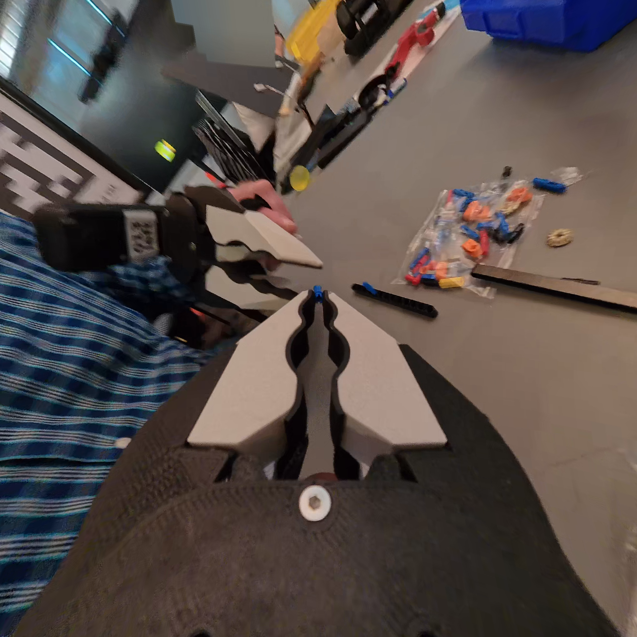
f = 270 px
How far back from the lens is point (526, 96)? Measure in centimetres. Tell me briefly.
25.8 centimeters or so.
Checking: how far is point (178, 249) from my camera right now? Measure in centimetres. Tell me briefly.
Roughly 22.9 centimeters from the viewpoint.
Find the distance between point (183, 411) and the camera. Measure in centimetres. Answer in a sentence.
Point (183, 411) sits about 7.1 centimeters away.
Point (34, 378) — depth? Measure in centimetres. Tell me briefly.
19.7 centimeters from the camera.
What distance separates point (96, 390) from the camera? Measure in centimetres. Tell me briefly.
22.6 centimeters.
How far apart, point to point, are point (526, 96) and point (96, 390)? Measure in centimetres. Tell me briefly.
About 47.7 centimeters apart.
